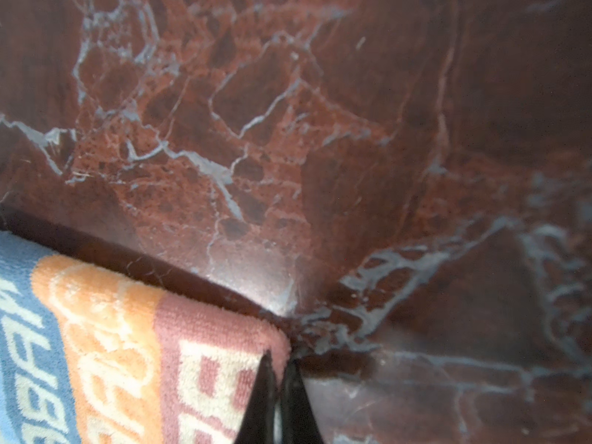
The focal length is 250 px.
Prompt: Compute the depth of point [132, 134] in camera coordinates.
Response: It's about 8.7 centimetres away.

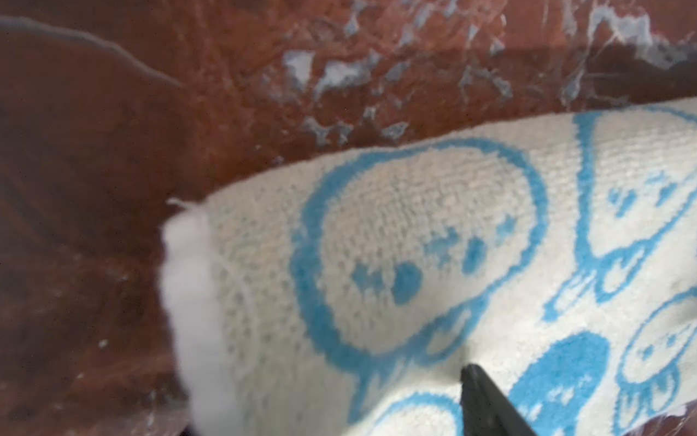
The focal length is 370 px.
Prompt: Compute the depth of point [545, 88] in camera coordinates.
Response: It's about 9.1 centimetres away.

